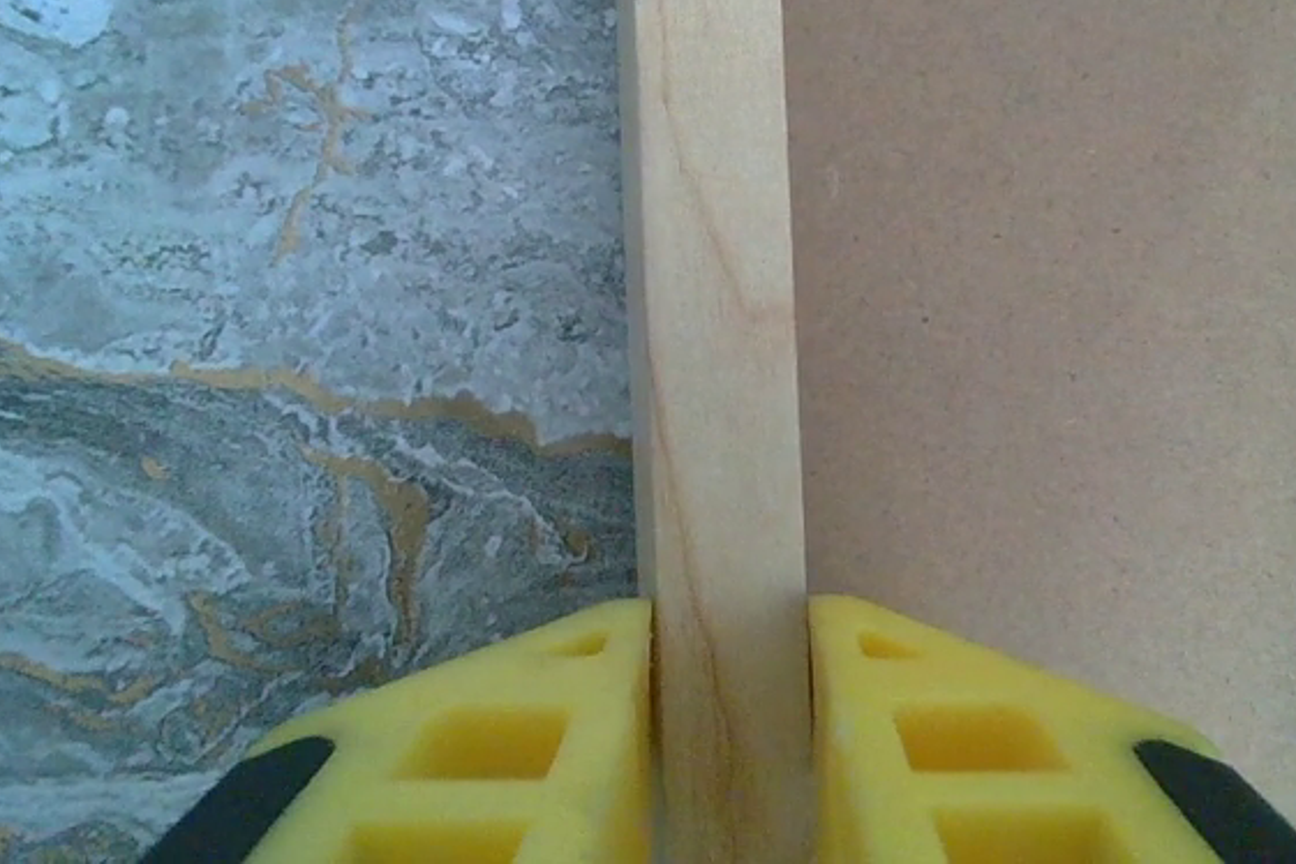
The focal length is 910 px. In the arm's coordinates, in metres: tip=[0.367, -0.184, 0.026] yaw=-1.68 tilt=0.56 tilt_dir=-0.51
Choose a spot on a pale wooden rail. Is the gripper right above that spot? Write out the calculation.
Pale wooden rail: at (708, 216)
Where the gripper would land: (730, 652)
Offset right in the picture ≈ -0.005 m
Offset up in the picture ≈ 0.044 m
Picture right, in the arm's axes = (cos(yaw), sin(yaw)) = (cos(-1.68), sin(-1.68)) = (-0.109, -0.994)
Picture up, in the arm's axes = (-sin(yaw), cos(yaw)) = (0.994, -0.109)
Move = offset right × picture right + offset up × picture up = -0.005 × (-0.109, -0.994) + 0.044 × (0.994, -0.109) = (0.044, 0.000) m
Target = tip + move = (0.367, -0.184) + (0.044, 0.000) = (0.411, -0.184) m
Distance to move = √(0.044² + 0.000²) = 0.044 m
Lined up (within 0.02 m)? 0.044 ≥ 0.02, so no
